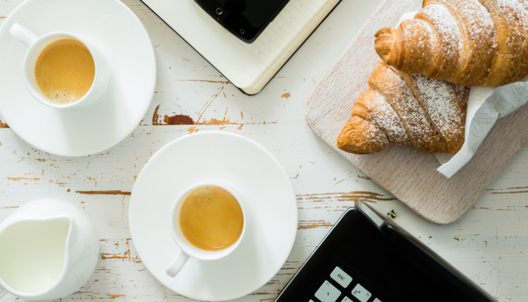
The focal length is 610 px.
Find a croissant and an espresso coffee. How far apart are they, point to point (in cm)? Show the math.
Croissant: pixel (406, 115), depth ≈ 41.9 cm
Espresso coffee: pixel (65, 71), depth ≈ 46.9 cm
Offset across the image ≈ 25.4 cm
Depth offset = 46.9 - 41.9 = 5.0 cm
Total distance = √(offset across the image² + depth offset²) = √(25.4² + 5.0²) = 25.9 cm
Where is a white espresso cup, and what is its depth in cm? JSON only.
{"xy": [37, 51], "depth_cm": 44.8}
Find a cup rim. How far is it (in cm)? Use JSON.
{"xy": [188, 244], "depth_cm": 44.8}
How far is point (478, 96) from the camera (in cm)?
40.1
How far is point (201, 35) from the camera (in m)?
0.467
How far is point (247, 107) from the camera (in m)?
0.485
